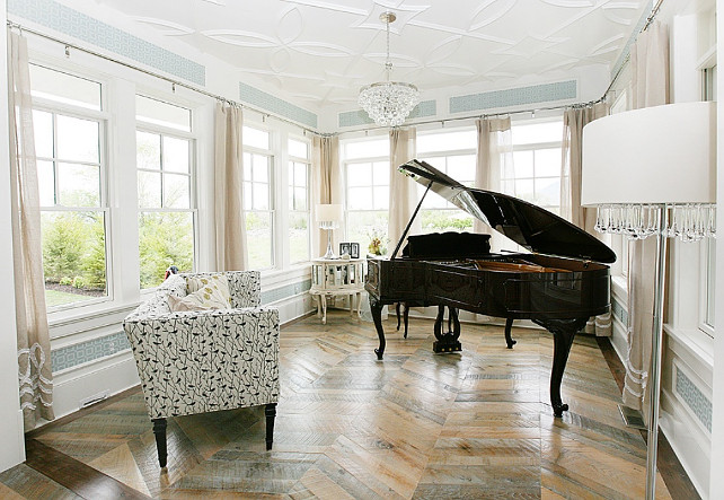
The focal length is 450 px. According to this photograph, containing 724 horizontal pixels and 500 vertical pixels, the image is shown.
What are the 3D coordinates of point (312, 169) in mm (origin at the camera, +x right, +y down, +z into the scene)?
(-705, -1150, 6398)

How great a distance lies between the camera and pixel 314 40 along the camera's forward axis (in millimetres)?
4141

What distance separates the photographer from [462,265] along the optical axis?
12.2 feet

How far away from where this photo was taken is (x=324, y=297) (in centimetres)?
579

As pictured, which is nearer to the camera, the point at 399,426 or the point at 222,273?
the point at 399,426

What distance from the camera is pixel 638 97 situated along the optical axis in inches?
119

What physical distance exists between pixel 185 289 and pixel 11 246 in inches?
48.5

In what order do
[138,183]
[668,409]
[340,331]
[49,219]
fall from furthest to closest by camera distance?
[340,331], [138,183], [49,219], [668,409]

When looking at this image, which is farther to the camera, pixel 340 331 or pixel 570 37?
pixel 340 331

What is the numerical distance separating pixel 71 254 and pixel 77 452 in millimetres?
1450

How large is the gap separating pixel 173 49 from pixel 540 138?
13.7 feet

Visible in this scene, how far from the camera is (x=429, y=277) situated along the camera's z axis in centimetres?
352

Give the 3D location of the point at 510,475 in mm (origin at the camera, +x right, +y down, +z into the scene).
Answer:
(752, 1143, 2258)

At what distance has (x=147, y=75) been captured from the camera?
378 cm

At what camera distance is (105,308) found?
3.43 meters

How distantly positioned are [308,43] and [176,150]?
162 centimetres

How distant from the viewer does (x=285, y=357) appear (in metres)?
4.29

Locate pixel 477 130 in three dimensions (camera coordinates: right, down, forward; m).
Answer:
(1.42, -1.47, 5.47)

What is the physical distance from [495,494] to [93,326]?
9.67 ft

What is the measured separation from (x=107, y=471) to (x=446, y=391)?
224 cm

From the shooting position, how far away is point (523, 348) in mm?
4500

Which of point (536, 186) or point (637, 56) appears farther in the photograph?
point (536, 186)

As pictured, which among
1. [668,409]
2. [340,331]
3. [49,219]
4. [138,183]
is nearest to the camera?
[668,409]
